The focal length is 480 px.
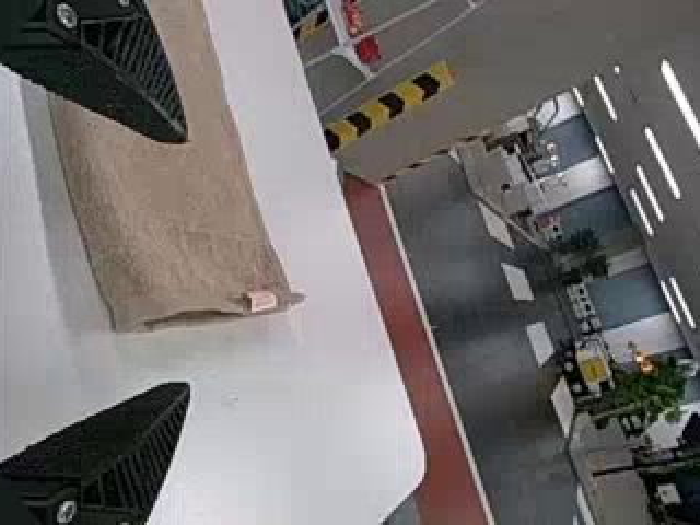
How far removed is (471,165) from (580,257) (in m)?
8.539

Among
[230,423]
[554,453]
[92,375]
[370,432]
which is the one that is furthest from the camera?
[554,453]

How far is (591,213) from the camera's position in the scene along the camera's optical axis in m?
13.524

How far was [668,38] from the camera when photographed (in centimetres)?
232.6

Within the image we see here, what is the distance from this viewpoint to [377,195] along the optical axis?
3264mm

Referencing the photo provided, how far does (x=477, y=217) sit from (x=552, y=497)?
3411 mm

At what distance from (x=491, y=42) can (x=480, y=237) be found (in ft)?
13.252

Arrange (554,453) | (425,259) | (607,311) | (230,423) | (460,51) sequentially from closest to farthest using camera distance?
(230,423) → (460,51) → (425,259) → (554,453) → (607,311)

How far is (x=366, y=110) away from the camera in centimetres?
233.6

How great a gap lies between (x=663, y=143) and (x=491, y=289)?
4139mm

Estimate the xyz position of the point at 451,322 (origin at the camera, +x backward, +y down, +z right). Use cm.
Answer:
(-366.9, 46.9, 79.6)

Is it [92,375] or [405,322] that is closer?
[92,375]

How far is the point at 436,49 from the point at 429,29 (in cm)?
12.4

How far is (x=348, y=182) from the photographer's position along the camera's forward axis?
2.902 metres

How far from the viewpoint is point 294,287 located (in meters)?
0.445

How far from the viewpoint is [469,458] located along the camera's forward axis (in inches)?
114.73

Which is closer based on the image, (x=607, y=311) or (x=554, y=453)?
(x=554, y=453)

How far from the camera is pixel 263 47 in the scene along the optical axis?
1.890 ft

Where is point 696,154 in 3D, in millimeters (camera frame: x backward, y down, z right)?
(-5645, -1356, 4334)

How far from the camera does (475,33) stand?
208.3 cm

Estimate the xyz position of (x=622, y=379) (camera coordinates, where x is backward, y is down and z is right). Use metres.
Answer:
(-8.168, 2.090, 4.858)

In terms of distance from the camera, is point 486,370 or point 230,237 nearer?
point 230,237

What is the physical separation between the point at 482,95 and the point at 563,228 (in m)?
12.829
